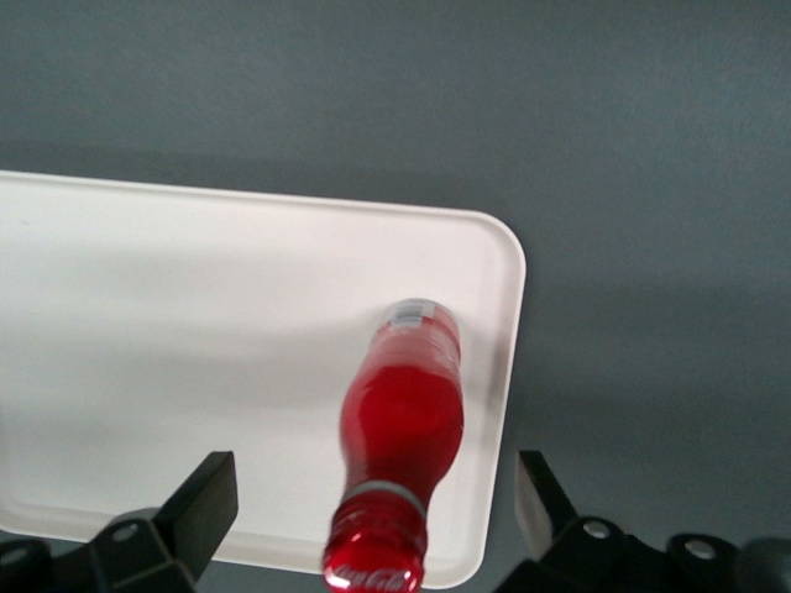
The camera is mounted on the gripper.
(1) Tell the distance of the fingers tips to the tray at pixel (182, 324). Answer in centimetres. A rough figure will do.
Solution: 22
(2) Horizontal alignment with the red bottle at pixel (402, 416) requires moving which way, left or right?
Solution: right
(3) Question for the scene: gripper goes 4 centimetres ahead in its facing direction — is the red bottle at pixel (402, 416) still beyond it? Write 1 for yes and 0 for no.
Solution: 0
